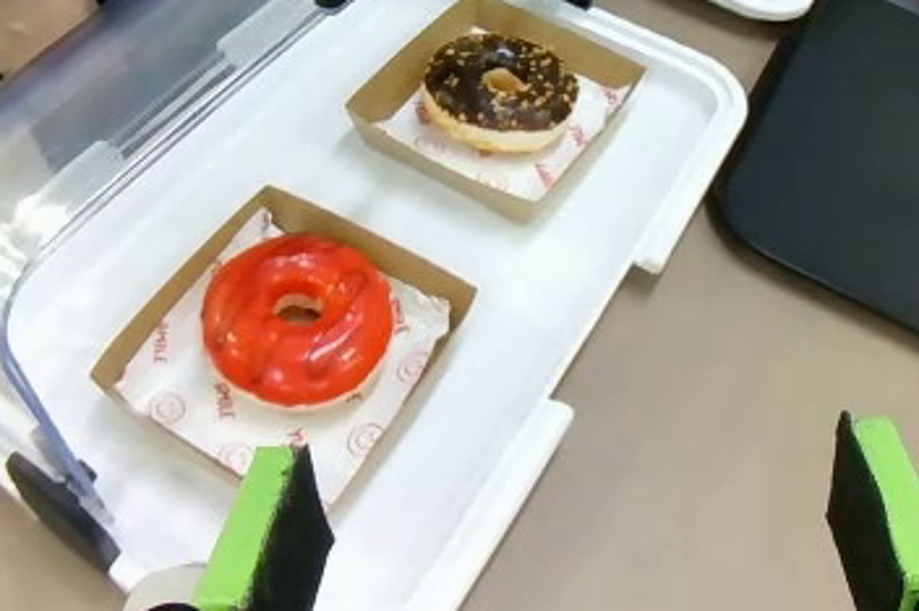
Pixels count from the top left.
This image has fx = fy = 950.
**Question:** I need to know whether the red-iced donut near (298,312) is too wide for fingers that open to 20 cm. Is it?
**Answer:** no

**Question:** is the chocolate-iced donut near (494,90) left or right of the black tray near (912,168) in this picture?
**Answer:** left

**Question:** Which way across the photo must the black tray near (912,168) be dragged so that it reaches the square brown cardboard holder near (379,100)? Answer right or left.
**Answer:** left

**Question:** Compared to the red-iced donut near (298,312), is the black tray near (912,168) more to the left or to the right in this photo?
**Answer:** right

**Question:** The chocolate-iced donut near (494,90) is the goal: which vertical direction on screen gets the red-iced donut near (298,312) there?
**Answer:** up

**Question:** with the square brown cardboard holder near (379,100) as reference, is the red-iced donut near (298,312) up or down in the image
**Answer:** down

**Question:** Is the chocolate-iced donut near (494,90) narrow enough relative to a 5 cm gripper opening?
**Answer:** no

